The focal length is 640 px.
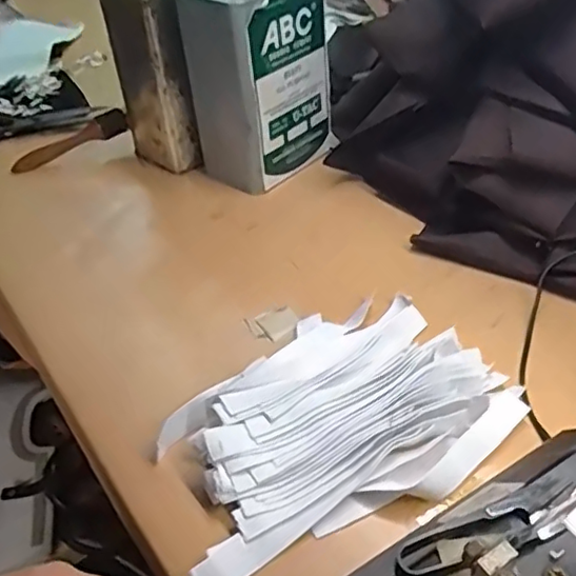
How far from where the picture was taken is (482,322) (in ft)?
2.021

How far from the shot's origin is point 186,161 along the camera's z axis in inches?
34.30

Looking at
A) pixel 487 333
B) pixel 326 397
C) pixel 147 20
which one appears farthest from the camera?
pixel 147 20

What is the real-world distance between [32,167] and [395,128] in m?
0.492

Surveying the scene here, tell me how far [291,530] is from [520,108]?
486 mm

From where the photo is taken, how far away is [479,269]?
0.677 meters

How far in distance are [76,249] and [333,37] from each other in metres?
0.593

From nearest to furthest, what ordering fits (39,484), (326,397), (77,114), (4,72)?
(326,397)
(39,484)
(77,114)
(4,72)

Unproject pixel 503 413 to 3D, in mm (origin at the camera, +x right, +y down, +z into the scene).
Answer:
(177, 103, 505)

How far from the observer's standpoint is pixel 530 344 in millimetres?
573

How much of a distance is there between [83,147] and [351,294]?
1.529 ft

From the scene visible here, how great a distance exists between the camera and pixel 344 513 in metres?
0.459

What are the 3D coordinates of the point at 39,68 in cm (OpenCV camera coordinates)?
(-44.2, -39.1, 120.4)

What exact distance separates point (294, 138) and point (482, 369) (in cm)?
42.6

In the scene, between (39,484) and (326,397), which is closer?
(326,397)

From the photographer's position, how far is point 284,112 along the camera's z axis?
0.795 m

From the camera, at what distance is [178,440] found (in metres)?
0.515

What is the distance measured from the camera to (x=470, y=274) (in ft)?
2.218

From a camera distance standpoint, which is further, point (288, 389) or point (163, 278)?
point (163, 278)

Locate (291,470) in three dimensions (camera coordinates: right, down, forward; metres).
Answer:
(0.003, 0.139, 0.480)

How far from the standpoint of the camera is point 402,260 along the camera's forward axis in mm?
710

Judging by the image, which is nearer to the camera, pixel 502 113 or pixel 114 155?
pixel 502 113

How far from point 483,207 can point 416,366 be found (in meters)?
0.233
